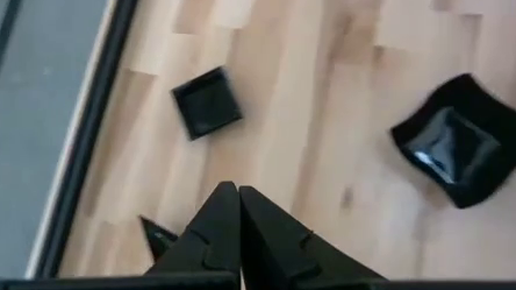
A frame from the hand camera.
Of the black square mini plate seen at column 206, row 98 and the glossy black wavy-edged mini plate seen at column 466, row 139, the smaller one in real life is the black square mini plate.
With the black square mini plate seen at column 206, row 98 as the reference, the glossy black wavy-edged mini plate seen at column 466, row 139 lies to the right in the picture.
